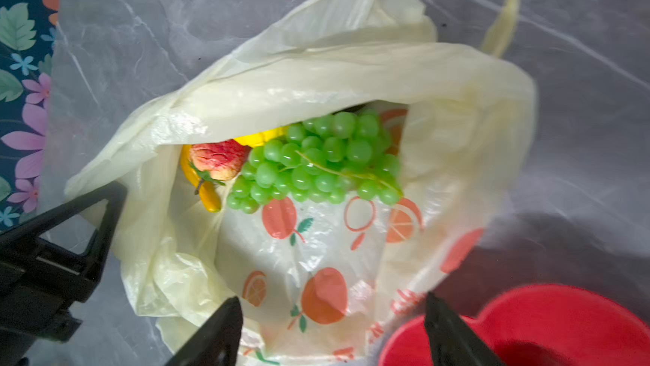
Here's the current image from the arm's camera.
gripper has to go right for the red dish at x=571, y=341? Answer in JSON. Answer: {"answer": true}
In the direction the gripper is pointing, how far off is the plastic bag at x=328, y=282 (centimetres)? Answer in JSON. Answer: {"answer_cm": 10.4}
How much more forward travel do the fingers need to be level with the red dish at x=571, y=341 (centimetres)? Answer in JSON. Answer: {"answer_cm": 4.2}
